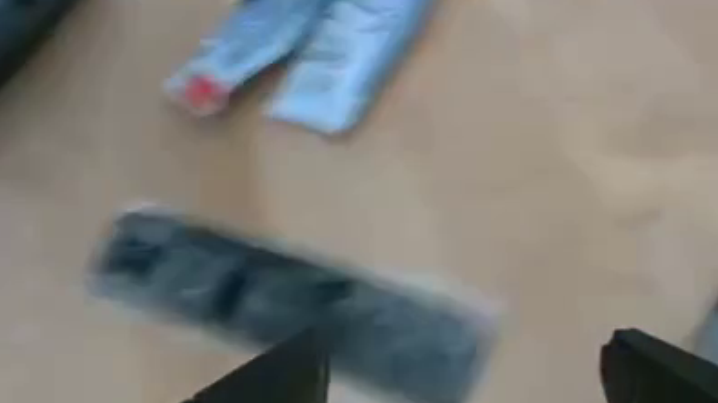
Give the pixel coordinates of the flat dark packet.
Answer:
[299,304]

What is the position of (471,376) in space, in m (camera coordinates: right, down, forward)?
(0.027, 0.043, 0.139)

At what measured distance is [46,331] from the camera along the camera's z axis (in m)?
0.18

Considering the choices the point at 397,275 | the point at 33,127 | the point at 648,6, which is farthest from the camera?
the point at 33,127

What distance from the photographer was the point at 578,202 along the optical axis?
15.7cm

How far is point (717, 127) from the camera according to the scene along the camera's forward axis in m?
0.16

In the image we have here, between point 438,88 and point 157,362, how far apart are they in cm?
11.8

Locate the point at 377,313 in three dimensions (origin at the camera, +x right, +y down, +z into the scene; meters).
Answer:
(0.005, 0.030, 0.154)

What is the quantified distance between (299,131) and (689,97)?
0.12m

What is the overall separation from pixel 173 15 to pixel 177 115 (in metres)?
0.06

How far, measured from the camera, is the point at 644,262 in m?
0.14

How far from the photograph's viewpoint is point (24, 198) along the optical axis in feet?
0.71

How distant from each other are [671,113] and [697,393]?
0.378ft

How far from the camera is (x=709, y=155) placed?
155mm

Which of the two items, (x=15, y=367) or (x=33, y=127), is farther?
(x=33, y=127)

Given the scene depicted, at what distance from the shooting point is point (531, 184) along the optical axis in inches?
6.47

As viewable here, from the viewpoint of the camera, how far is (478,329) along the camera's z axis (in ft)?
0.48

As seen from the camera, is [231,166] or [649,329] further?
[231,166]
